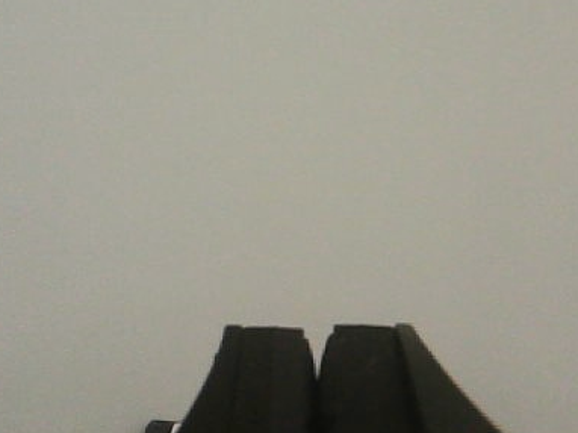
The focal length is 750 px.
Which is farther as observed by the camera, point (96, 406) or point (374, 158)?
point (96, 406)

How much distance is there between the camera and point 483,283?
2.593ft

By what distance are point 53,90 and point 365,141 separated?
344 millimetres

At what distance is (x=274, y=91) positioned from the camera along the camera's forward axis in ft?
2.61

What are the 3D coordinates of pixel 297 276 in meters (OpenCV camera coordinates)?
(0.010, 0.065, 0.812)

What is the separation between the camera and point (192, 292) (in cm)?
82.6

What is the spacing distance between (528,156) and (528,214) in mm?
61

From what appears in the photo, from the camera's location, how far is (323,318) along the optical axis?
0.81 metres

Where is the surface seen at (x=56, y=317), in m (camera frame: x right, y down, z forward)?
(-0.255, 0.111, 0.844)

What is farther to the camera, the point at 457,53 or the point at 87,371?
the point at 87,371

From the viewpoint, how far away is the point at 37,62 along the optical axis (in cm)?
82.2

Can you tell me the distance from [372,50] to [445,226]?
7.95 inches

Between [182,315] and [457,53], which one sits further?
[182,315]

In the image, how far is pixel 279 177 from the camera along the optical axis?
2.638ft

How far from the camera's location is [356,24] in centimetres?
78.0

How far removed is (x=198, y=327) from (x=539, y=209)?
38.7 cm

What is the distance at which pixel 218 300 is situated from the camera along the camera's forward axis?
0.82 meters

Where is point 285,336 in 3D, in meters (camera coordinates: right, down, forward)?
(0.000, 0.018, 0.112)

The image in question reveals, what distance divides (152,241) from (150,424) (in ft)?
0.65

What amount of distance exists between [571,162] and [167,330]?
18.44 inches

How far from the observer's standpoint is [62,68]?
0.82 m
